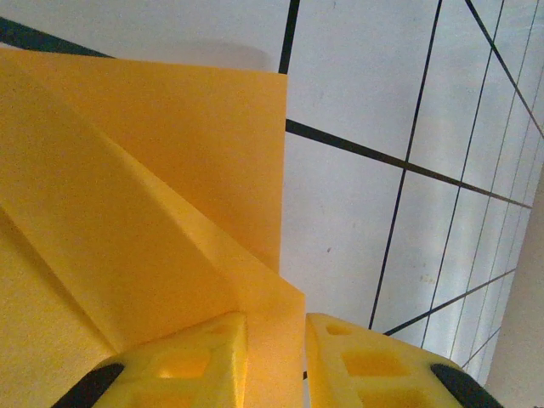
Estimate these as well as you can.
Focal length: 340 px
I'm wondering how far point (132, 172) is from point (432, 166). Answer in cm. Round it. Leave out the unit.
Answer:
18
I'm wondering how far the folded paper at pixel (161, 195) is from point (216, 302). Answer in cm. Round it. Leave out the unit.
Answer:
3
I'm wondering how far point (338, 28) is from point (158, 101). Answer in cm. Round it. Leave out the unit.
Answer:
8
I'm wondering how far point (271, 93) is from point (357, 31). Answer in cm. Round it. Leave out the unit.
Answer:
6
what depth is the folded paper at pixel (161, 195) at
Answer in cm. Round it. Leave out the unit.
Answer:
7
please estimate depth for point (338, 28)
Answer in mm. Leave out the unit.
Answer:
116
